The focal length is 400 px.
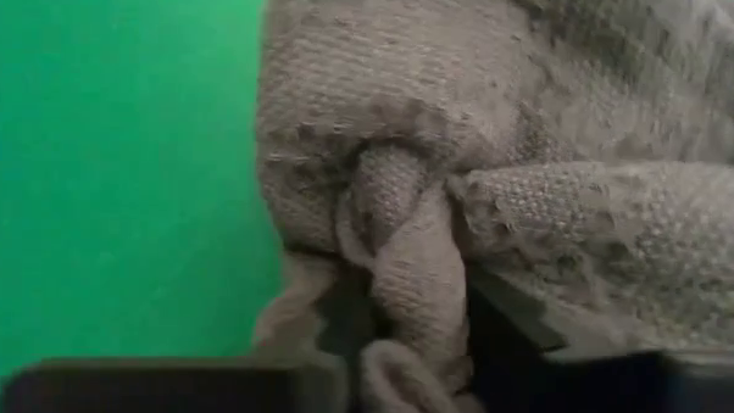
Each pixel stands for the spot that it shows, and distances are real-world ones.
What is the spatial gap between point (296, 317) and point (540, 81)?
91 millimetres

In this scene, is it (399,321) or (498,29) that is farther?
(498,29)

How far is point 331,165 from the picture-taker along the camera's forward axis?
0.097 m

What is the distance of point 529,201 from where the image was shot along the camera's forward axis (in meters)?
0.095

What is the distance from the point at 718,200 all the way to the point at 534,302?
0.063m

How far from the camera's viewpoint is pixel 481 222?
0.095m

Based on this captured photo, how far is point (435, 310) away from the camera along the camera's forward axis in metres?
0.084

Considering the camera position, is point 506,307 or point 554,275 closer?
point 506,307

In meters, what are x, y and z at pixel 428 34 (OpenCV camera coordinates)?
(0.016, -0.043, 0.099)

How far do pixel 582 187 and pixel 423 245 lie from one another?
0.143 ft

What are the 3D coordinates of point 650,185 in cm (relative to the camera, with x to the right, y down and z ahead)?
(7.2, -0.5, 9.7)

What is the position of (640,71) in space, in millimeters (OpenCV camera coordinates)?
(77, -38, 109)

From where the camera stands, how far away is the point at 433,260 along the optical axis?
0.290ft

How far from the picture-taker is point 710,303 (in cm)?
9.8

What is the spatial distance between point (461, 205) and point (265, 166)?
0.049 metres

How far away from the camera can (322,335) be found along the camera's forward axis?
6.4cm

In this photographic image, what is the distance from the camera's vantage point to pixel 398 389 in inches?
3.25

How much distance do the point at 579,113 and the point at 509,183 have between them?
0.034 meters

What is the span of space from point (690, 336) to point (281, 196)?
4.37 inches

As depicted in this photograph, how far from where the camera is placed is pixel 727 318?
0.099 metres
